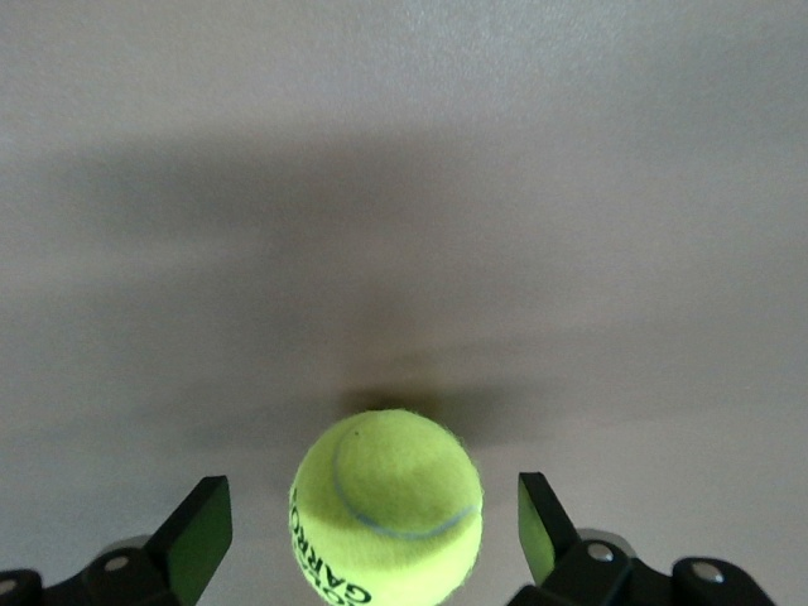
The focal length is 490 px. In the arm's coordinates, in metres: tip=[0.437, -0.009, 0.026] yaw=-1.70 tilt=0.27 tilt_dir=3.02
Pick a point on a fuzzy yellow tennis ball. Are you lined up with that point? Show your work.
Fuzzy yellow tennis ball: pixel (385, 495)
Spot straight below the gripper: (374, 482)
Offset right in the picture ≈ 0.004 m
Offset up in the picture ≈ 0.005 m (measured in the arm's xy plane; from this camera angle, the point appears below the landing spot)
Picture right, in the arm's axes = (cos(yaw), sin(yaw)) = (cos(-1.70), sin(-1.70)) = (-0.129, -0.992)
Picture up, in the arm's axes = (-sin(yaw), cos(yaw)) = (0.992, -0.129)
Move = offset right × picture right + offset up × picture up = 0.004 × (-0.129, -0.992) + 0.005 × (0.992, -0.129) = (0.004, -0.005) m
New position = tip + move = (0.437, -0.009) + (0.004, -0.005) = (0.441, -0.014) m
Distance to move = √(0.004² + (-0.005)²) = 0.006 m
Lined up (within 0.02 m)? 0.006 < 0.02, so yes
